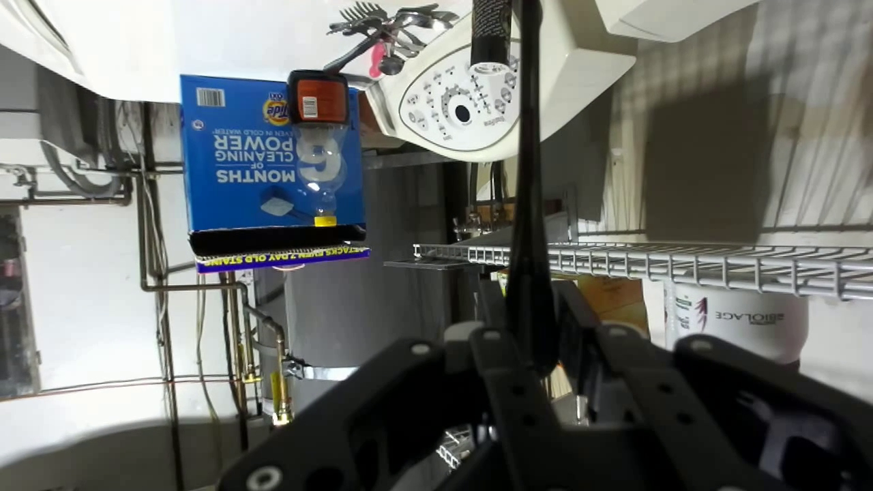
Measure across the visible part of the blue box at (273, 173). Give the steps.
Physical span ≈ 29.4 cm
Edge pixels: (267, 81), (279, 264)
Span in pixels = √((279 - 267)² + (264 - 81)²) = 183 px
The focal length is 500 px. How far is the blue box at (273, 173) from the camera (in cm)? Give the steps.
Depth = focal length × physical span / span in pixels = 500 × 29.4 / 183 = 80.3 cm
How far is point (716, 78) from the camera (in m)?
0.706
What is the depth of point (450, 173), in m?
1.344
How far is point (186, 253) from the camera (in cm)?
180.4
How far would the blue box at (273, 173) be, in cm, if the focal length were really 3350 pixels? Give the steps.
Depth = focal length × physical span / span in pixels = 3350 × 29.4 / 183 = 538.2 cm
